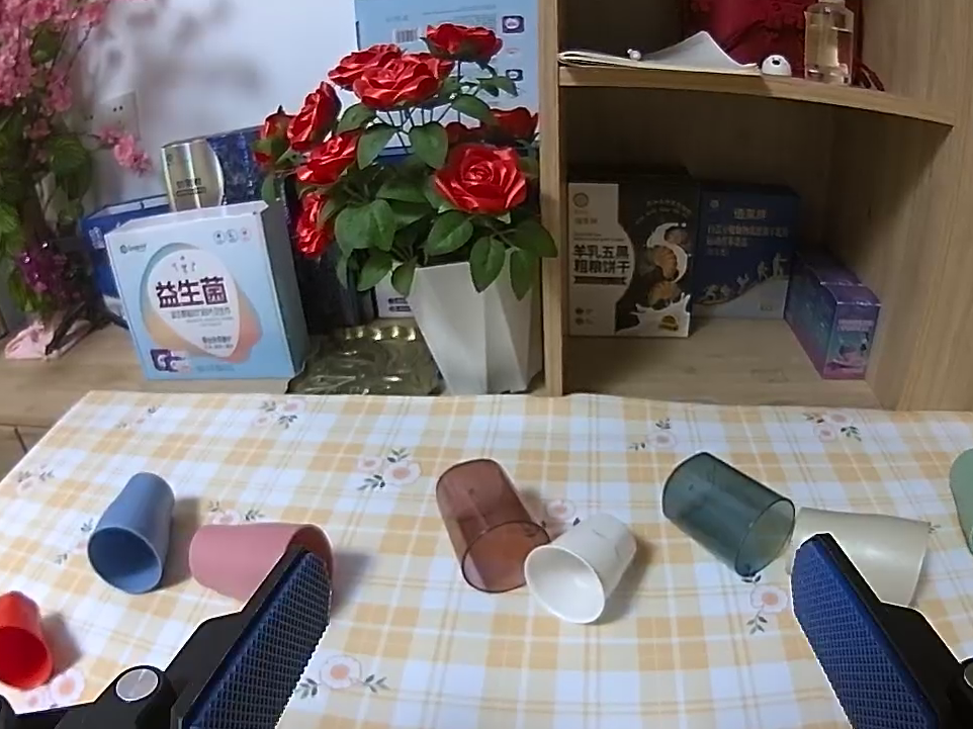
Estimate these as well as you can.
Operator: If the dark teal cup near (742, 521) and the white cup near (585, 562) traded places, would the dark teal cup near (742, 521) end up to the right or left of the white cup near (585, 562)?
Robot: Left
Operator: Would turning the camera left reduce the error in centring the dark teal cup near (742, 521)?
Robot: No
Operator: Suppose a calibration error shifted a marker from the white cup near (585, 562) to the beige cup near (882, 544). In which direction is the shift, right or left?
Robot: Right
